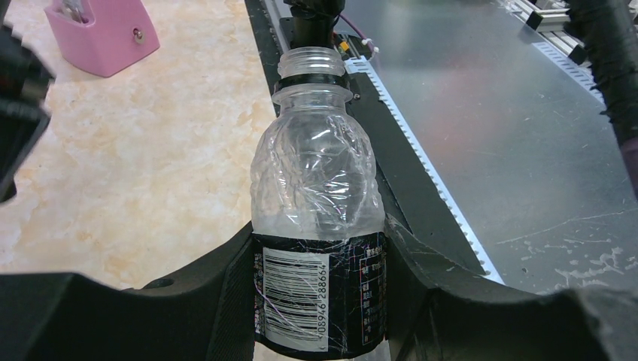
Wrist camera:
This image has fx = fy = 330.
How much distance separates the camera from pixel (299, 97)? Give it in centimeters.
11.9
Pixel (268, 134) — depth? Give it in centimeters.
12.2
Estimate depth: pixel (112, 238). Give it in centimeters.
30.3
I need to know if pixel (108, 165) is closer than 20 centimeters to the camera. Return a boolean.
False
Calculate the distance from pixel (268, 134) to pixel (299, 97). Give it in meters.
0.018
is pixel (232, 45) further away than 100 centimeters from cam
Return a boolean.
False
